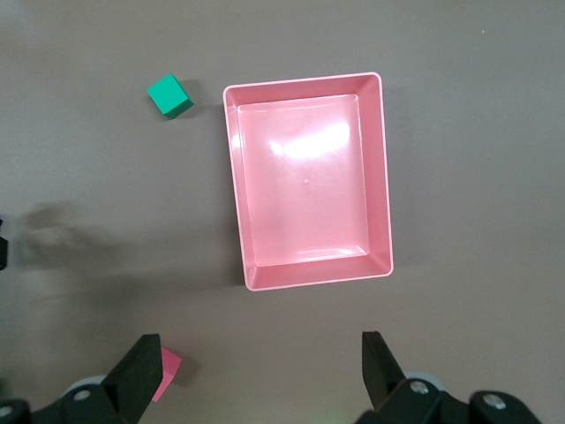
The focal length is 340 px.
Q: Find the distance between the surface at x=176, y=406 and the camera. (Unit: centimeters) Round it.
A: Approximately 68 cm
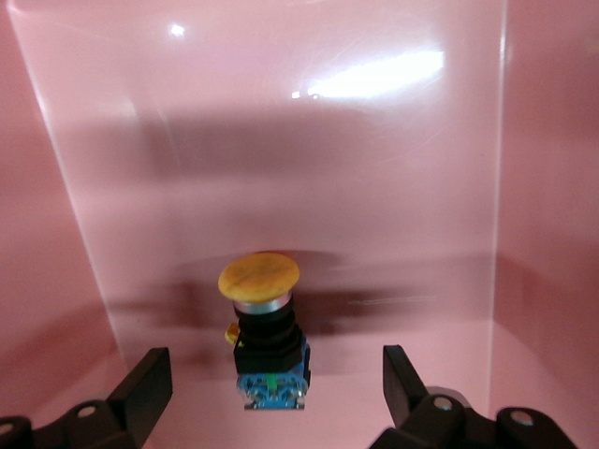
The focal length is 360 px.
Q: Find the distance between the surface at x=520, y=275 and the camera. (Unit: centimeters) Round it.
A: Approximately 16 cm
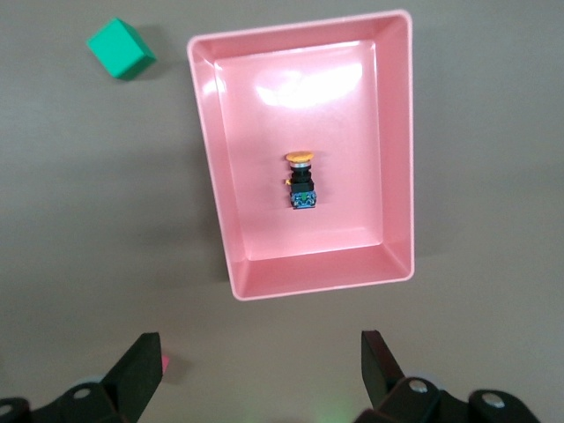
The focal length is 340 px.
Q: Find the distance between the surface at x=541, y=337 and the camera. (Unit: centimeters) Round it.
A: Approximately 60 cm
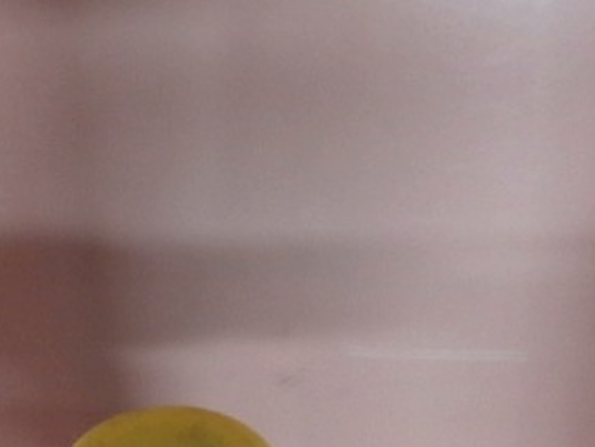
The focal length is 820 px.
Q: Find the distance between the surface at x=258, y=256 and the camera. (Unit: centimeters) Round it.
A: Approximately 25 cm
